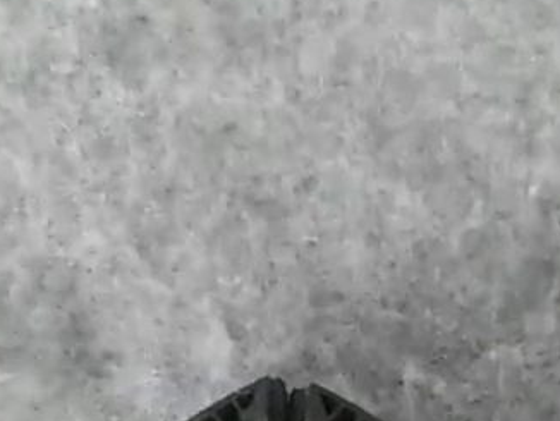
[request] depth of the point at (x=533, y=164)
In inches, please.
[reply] Approx. 4.9 inches.
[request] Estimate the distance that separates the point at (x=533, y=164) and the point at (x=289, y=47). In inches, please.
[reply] Approx. 1.8 inches.
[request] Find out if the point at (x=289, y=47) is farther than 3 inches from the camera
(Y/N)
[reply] Y.
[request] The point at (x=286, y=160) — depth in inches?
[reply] Approx. 5.2 inches.
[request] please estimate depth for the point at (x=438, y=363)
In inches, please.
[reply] Approx. 4.8 inches.
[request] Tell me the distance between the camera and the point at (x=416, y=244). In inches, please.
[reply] Approx. 4.9 inches.
